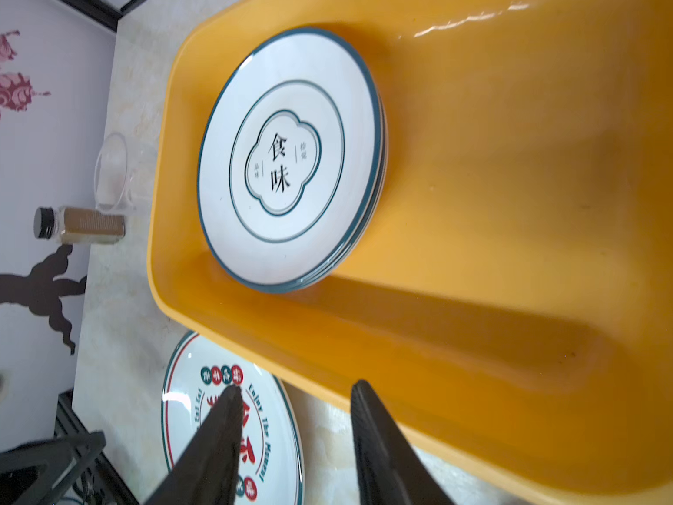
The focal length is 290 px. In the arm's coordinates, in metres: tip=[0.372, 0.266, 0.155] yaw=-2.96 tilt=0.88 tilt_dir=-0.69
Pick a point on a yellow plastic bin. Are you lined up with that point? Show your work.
Yellow plastic bin: at (520, 304)
Going straight down, the gripper lands at: (412, 337)
Error right in the image ≈ 0.061 m
Error up in the image ≈ 0.022 m
Image right, in the arm's axes = (cos(yaw), sin(yaw)) = (cos(-2.96), sin(-2.96)) = (-0.984, -0.181)
Image up, in the arm's axes = (-sin(yaw), cos(yaw)) = (0.181, -0.984)
Move = error right × image right + error up × image up = 0.061 × (-0.984, -0.181) + 0.022 × (0.181, -0.984) = (-0.056, -0.033) m
Target = tip + move = (0.372, 0.266) + (-0.056, -0.033) = (0.316, 0.233) m
Distance to move = √((-0.056)² + (-0.033)²) = 0.065 m
Lined up (within 0.02 m)? 0.065 ≥ 0.02, so no
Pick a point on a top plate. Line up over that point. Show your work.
Top plate: at (291, 147)
Going straight down, the gripper lands at: (412, 337)
Error right in the image ≈ -0.079 m
Error up in the image ≈ 0.139 m
Image right, in the arm's axes = (cos(yaw), sin(yaw)) = (cos(-2.96), sin(-2.96)) = (-0.984, -0.181)
Image up, in the arm's axes = (-sin(yaw), cos(yaw)) = (0.181, -0.984)
Move = error right × image right + error up × image up = -0.079 × (-0.984, -0.181) + 0.139 × (0.181, -0.984) = (0.103, -0.122) m
Target = tip + move = (0.372, 0.266) + (0.103, -0.122) = (0.475, 0.144) m
Distance to move = √(0.103² + (-0.122)²) = 0.160 m
Lined up to begin with (within 0.02 m)? 0.160 ≥ 0.02, so no
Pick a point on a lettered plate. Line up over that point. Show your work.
Lettered plate: at (204, 368)
Going straight down, the gripper lands at: (412, 337)
Error right in the image ≈ -0.229 m
Error up in the image ≈ -0.053 m
Image right, in the arm's axes = (cos(yaw), sin(yaw)) = (cos(-2.96), sin(-2.96)) = (-0.984, -0.181)
Image up, in the arm's axes = (-sin(yaw), cos(yaw)) = (0.181, -0.984)
Move = error right × image right + error up × image up = -0.229 × (-0.984, -0.181) + (-0.053) × (0.181, -0.984) = (0.216, 0.094) m
Target = tip + move = (0.372, 0.266) + (0.216, 0.094) = (0.588, 0.360) m
Distance to move = √(0.216² + 0.094²) = 0.236 m
Lined up to begin with (within 0.02 m)? 0.236 ≥ 0.02, so no
